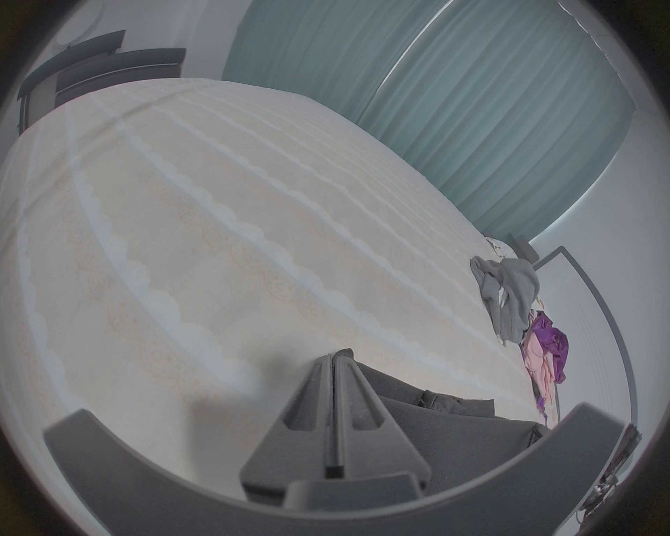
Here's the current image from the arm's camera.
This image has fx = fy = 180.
The spot at x=399, y=233 vs the spot at x=434, y=153: is the first one farther from the camera? -> No.
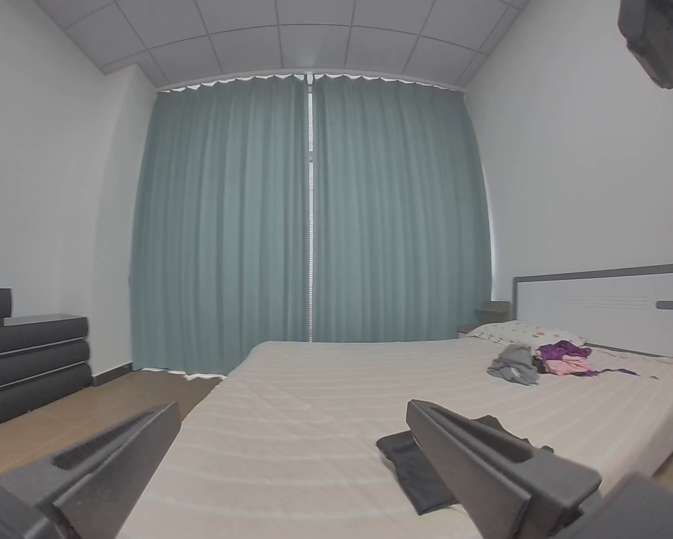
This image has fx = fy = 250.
The spot at x=175, y=254 vs the spot at x=231, y=429: is the first one farther from the camera? -> Yes.
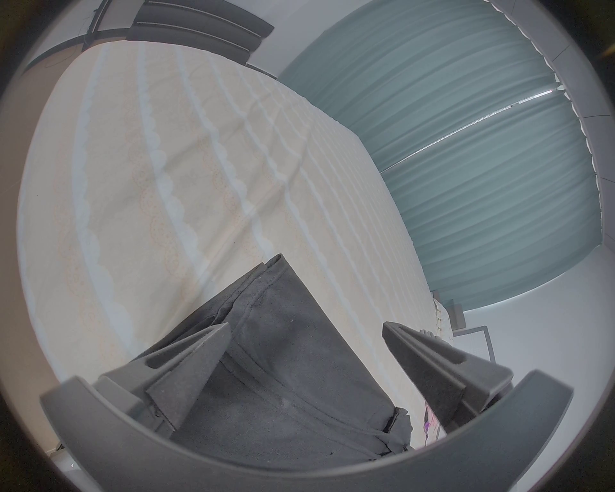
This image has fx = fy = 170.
The spot at x=327, y=207 vs the spot at x=304, y=226: is the first one farther from the camera? -> Yes.
